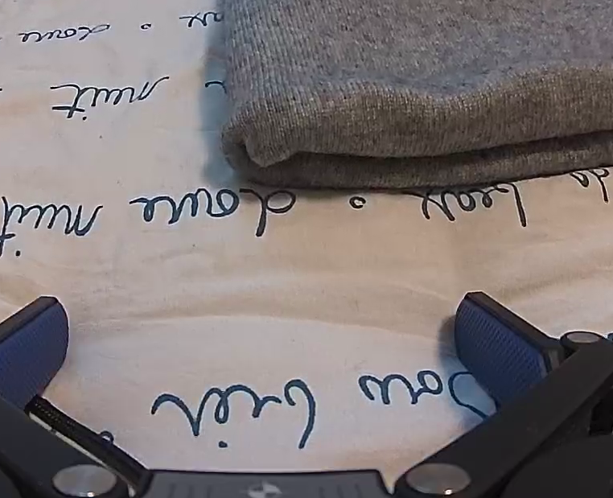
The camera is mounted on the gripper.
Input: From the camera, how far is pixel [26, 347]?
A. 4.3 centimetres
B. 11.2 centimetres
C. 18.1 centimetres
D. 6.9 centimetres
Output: B. 11.2 centimetres
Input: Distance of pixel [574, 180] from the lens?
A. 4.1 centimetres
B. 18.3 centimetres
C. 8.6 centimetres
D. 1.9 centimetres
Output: B. 18.3 centimetres
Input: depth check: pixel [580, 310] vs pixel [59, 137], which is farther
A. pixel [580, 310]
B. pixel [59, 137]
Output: B. pixel [59, 137]
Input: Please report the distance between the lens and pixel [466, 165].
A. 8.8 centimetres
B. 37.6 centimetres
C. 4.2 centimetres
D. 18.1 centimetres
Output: D. 18.1 centimetres
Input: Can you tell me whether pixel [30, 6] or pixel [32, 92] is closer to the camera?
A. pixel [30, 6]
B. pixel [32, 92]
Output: B. pixel [32, 92]
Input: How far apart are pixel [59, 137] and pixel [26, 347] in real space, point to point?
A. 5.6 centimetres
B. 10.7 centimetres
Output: B. 10.7 centimetres
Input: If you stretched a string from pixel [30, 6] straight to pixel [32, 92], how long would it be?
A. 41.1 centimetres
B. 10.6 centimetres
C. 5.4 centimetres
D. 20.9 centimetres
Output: B. 10.6 centimetres
